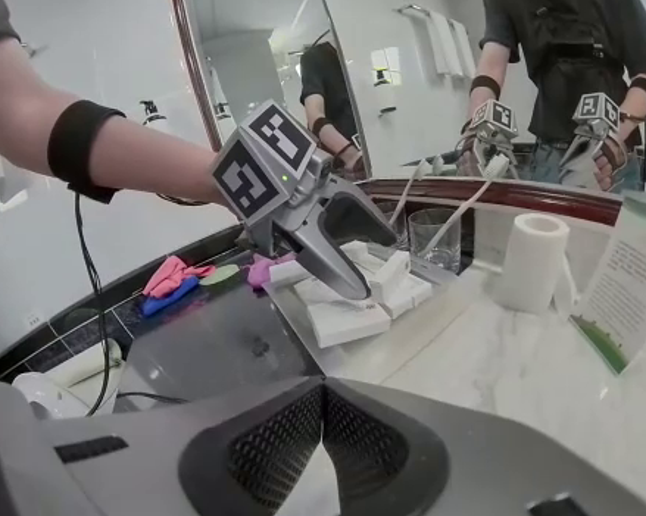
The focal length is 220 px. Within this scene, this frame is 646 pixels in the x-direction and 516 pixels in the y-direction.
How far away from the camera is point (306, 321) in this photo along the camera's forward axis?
0.794ft

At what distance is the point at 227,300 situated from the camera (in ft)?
1.42

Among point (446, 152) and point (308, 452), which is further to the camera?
point (446, 152)

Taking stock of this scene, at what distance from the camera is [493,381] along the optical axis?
0.16m

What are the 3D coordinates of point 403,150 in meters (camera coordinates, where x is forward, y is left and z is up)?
(0.894, -0.355, 0.476)

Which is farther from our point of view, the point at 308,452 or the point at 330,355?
the point at 330,355

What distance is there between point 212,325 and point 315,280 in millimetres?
212

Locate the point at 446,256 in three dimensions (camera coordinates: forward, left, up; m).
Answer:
(0.308, -0.186, 0.003)

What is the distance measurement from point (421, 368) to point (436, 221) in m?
0.22

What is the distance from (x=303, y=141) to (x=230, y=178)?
0.243 feet

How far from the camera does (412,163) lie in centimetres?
94.1

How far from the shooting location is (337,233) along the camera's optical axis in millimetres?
281

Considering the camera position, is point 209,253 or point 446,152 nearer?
point 209,253

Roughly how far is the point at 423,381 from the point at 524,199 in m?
0.25

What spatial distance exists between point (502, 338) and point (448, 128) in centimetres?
123.5

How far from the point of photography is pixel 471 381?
0.551ft

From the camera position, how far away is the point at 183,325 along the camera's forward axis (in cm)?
38.6

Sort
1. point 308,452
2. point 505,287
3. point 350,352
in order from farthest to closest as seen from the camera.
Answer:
point 505,287 > point 350,352 > point 308,452

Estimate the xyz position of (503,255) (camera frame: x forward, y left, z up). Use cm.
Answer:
(26.9, -26.2, 0.6)

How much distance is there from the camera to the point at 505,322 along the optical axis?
208mm

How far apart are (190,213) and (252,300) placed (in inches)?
13.60

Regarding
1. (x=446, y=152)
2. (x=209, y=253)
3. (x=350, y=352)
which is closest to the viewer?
(x=350, y=352)

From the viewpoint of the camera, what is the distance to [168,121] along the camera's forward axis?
0.46 m
